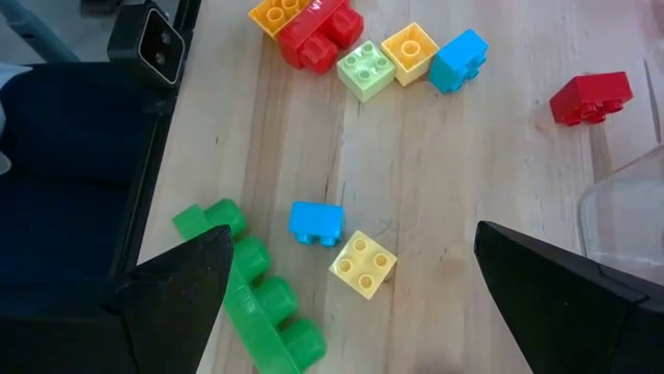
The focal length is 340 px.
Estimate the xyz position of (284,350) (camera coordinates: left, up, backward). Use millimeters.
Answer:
(26, -93, -191)

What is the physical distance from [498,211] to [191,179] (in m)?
0.225

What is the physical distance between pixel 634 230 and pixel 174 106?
34.6 centimetres

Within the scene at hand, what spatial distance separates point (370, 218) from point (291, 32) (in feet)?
0.491

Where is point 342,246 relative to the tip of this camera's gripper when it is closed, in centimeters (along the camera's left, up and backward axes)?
(0.2, -2.3, -12.5)

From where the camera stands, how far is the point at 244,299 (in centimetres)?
19.9

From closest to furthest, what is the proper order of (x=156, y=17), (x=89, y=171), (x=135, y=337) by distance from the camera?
1. (x=135, y=337)
2. (x=156, y=17)
3. (x=89, y=171)

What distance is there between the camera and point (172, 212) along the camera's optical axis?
0.252 meters

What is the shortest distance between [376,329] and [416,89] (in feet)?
0.580

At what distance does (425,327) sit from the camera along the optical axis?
21.6 centimetres

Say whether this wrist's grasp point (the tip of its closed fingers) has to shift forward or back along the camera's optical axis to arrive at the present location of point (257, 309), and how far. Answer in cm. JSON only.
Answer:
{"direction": "forward", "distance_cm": 8.8}

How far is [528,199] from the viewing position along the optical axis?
0.232 m

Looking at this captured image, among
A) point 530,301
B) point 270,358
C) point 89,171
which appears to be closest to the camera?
point 530,301

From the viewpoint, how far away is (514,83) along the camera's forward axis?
0.255 metres

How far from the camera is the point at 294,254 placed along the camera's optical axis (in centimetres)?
23.6

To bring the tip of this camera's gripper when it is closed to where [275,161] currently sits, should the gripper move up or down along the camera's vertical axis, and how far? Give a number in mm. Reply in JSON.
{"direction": "up", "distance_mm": 37}

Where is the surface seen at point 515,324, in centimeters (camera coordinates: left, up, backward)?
(-4.9, -3.7, -8.9)

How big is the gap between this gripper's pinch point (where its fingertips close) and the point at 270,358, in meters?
0.121

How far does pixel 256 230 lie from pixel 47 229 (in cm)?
29.5

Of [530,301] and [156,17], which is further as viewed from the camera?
[156,17]

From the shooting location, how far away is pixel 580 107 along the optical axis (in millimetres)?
220

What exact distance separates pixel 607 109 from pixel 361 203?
174 millimetres

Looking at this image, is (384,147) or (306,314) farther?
(384,147)

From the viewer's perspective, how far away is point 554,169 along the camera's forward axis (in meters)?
0.235

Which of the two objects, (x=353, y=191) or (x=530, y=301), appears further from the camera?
(x=353, y=191)

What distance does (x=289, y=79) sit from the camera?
0.899 ft

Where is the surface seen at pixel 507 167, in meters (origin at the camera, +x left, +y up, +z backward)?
(-0.126, 0.013, -0.239)
